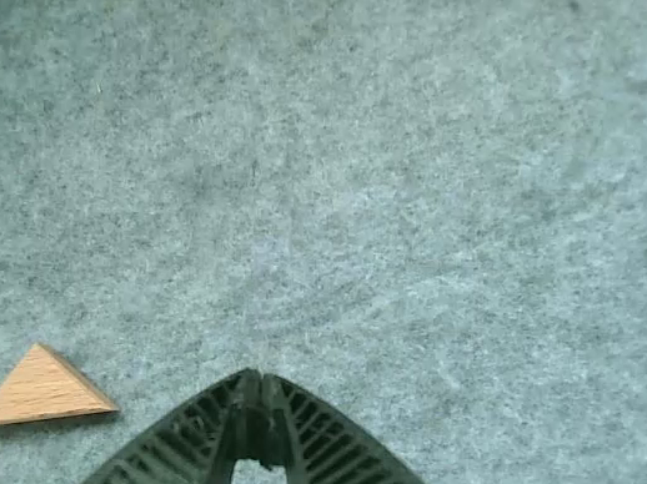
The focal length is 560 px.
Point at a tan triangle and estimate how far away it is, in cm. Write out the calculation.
Position in the image: (43, 388)
Opposite edges: (34, 344), (43, 417)
Apparent span = sqrt((43 - 34)**2 + (417 - 344)**2) = 74 px
True span ~ 2.4 cm
Depth = focal length * true span / apparent span = 560 * 2.4 / 74 = 18.2 cm
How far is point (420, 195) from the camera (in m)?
0.19
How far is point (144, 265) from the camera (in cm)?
19.5
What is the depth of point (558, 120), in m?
0.19
